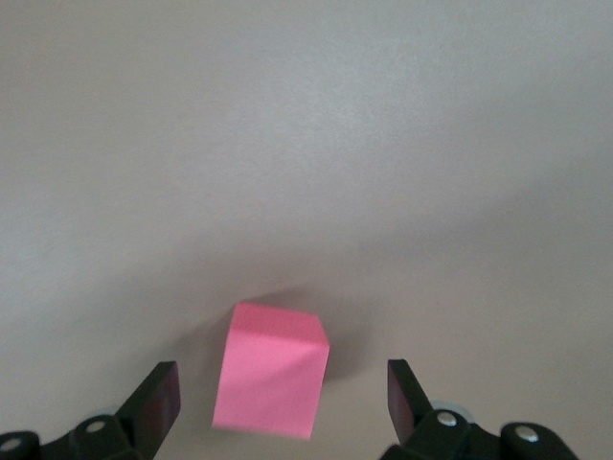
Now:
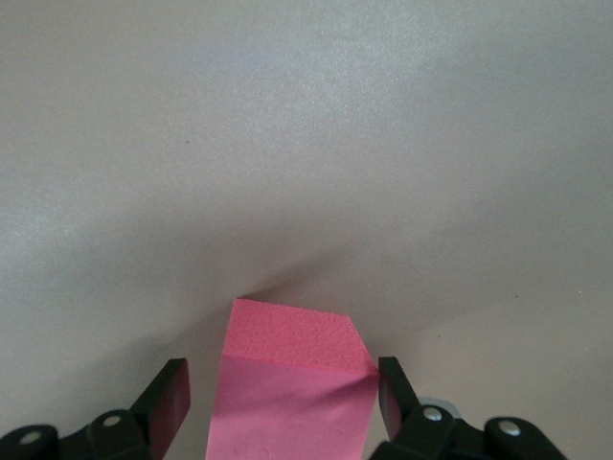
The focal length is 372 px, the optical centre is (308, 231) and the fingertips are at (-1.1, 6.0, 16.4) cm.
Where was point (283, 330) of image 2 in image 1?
[268, 321]
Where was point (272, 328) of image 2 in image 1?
[261, 320]
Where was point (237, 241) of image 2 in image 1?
[243, 263]
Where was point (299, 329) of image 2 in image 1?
[280, 321]
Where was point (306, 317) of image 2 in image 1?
[287, 314]
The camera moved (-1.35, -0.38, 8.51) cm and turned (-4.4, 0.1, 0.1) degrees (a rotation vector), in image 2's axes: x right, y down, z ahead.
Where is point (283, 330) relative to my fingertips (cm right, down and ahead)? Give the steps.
Match in image 1: (268, 321)
Lens distortion: small
Without the rotation = (268, 321) rotated by (4.4, -0.1, -0.1) degrees = (268, 291)
Disparity in y = 291 - 330 = -39 px
Pixels from centre = 291 - 231 = 60 px
Depth = (focal length × move down - pixels from centre × move ahead) / disparity = (372 × (-0.38) - 60 × 8.51) / (-39) = (-141.36 - 510.6) / (-39) = -651.96 / (-39) = 16.7 cm
Right of the camera = (x - centre x) × depth / focal length = (283 - 308) × 16.7 / 372 = -1.1 cm
Down from the camera = (y - centre y) × depth / focal length = (330 - 231) × 16.7 / 372 = 4.4 cm
Offset = (right, down, depth) - fingertips = (-1.1, 4.4, 16.7) - (-1.1, 6.0, 16.4) = (0.0, -1.6, 0.3) cm
If I closed now, would that point be between the fingertips? maybe
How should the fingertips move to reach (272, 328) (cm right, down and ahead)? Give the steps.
Match in image 1: (261, 320)
Lens distortion: small
Without the rotation = (261, 320) rotated by (4.4, -0.1, -0.1) degrees = (261, 290)
Disparity in y = 290 - 328 = -38 px
Pixels from centre = 290 - 231 = 59 px
Depth = (focal length × move down - pixels from centre × move ahead) / disparity = (372 × (-0.38) - 59 × 8.51) / (-38) = (-141.36 - 502.09) / (-38) = -643.45 / (-38) = 16.9 cm
Right of the camera = (x - centre x) × depth / focal length = (272 - 308) × 16.9 / 372 = -1.6 cm
Down from the camera = (y - centre y) × depth / focal length = (328 - 231) × 16.9 / 372 = 4.4 cm
Offset = (right, down, depth) - fingertips = (-1.6, 4.4, 16.9) - (-1.1, 6.0, 16.4) = (-0.5, -1.6, 0.5) cm
If I closed now, would that point be between the fingertips? maybe
